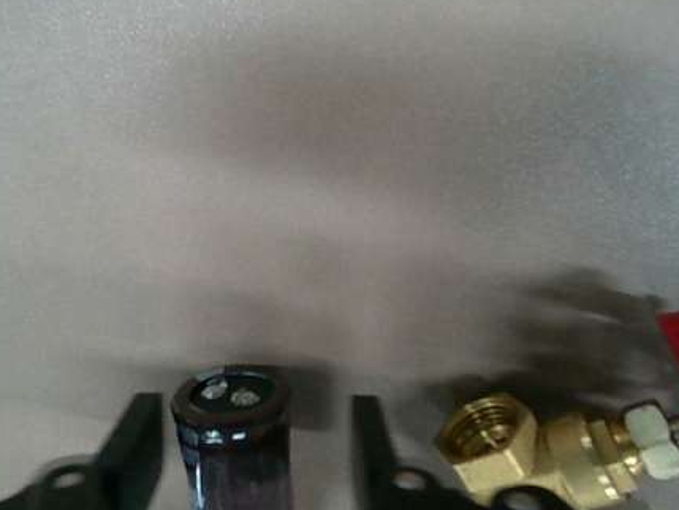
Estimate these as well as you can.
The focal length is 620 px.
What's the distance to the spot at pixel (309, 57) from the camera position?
14.7 cm
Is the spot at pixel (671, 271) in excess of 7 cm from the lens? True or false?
True
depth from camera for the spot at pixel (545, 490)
11.5 cm
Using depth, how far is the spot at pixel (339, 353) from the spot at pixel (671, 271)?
8.8 cm
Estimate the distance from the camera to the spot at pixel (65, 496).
11.0 cm
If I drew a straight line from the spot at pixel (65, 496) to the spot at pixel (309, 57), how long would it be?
10.8 cm
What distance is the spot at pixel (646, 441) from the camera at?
14.7 cm
